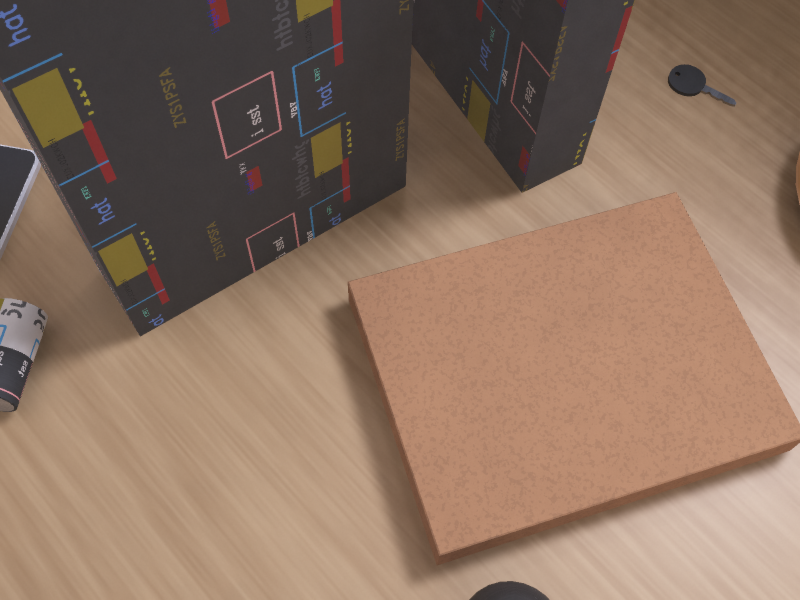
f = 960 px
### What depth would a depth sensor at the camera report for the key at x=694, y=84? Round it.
70 cm.

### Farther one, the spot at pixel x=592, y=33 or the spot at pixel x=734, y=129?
The spot at pixel x=734, y=129.

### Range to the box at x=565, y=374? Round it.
57 cm.

